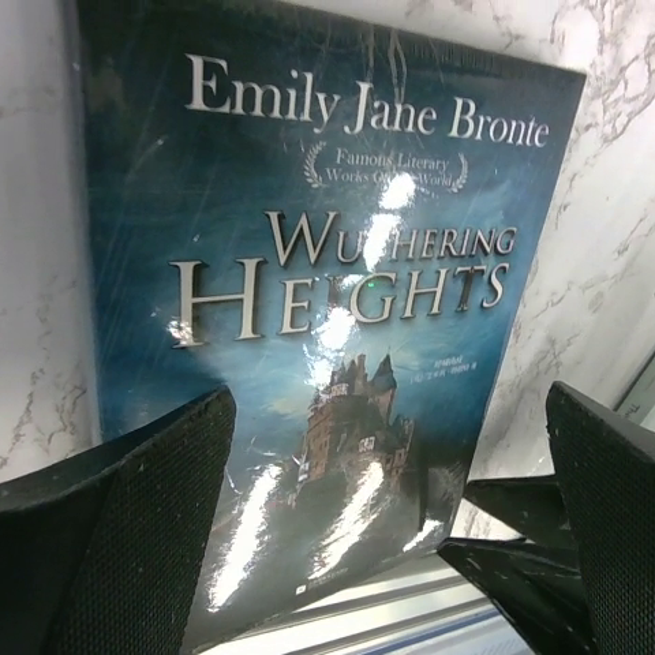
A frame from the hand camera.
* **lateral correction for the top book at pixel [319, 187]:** 0.017 m left.
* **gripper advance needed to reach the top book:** 0.035 m.
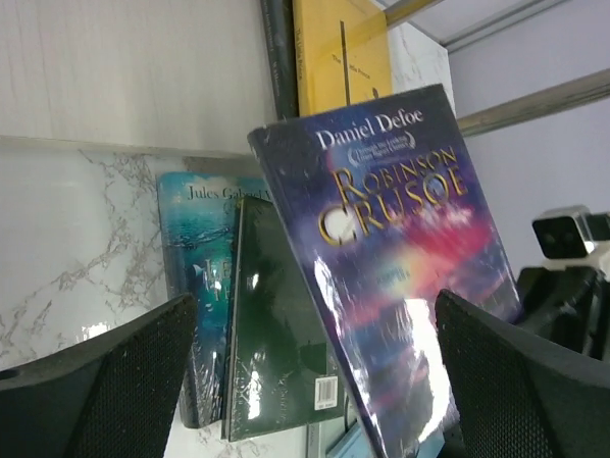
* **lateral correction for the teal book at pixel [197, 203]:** 0.103 m left.
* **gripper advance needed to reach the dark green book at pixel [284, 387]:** 0.058 m.
